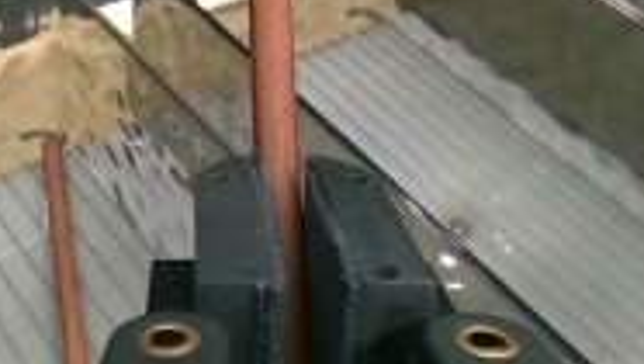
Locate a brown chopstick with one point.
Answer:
[271,19]

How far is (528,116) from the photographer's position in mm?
360

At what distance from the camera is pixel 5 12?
239 millimetres

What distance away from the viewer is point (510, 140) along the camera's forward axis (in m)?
0.35

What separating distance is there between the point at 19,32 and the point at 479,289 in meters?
0.17

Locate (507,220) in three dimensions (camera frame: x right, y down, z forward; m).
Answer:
(0.073, 0.015, 0.318)

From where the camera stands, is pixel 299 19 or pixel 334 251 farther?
pixel 299 19

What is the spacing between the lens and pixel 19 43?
0.25 metres

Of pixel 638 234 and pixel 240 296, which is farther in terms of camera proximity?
pixel 638 234

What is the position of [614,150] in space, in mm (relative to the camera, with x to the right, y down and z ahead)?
(124, -14, 343)

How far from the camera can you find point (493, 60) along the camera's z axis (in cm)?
36.7

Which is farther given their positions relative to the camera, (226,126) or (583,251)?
(583,251)

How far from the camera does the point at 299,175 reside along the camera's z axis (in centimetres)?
11.5

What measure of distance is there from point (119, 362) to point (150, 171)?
0.18m

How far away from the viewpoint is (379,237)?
0.294 ft

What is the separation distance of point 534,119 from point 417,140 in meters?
0.06

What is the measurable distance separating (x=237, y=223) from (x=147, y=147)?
156 millimetres

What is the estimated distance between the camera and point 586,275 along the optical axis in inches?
12.14
